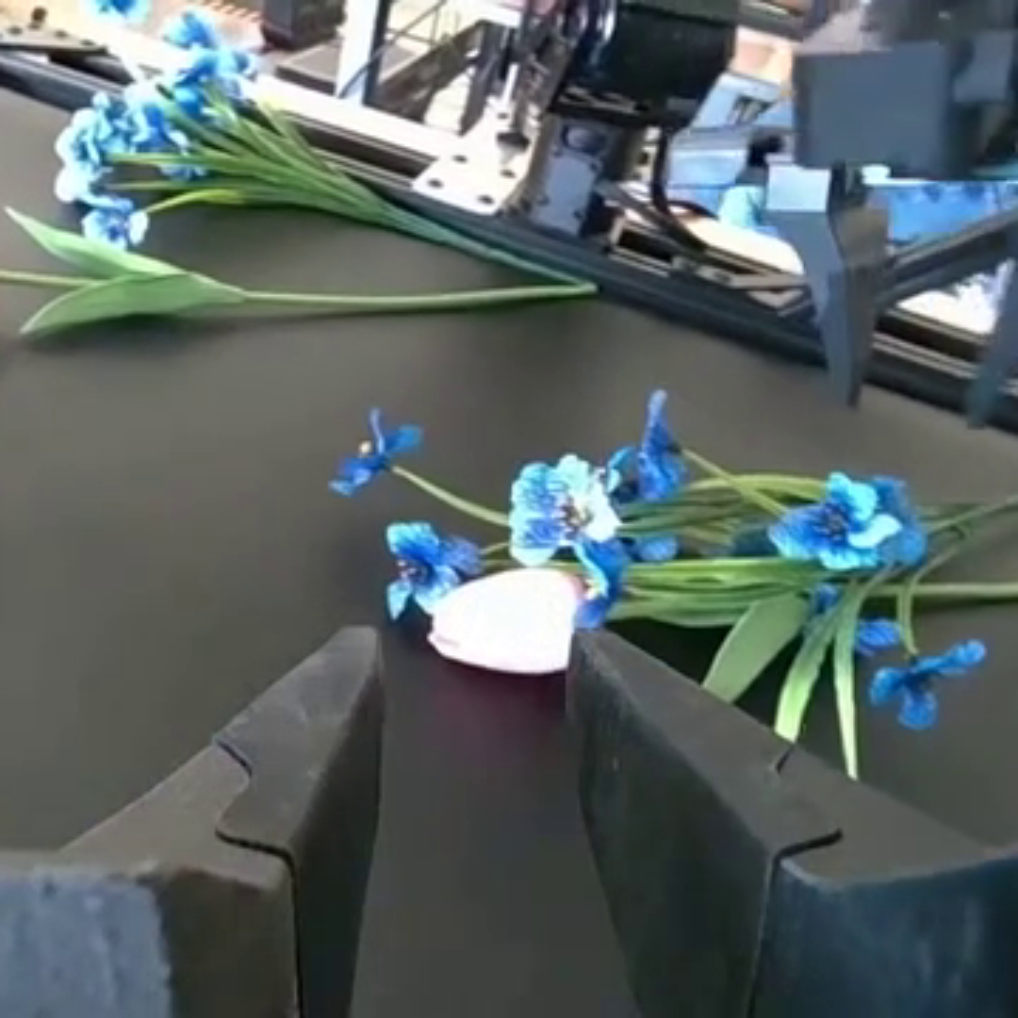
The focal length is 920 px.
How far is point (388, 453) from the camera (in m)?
0.313
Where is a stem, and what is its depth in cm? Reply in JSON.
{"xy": [467, 507], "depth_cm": 33.3}
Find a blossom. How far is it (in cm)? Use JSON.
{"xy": [436, 561], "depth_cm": 28.0}
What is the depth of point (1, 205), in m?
0.442
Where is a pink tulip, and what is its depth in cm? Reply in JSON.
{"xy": [504, 612], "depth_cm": 26.2}
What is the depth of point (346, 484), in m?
0.320
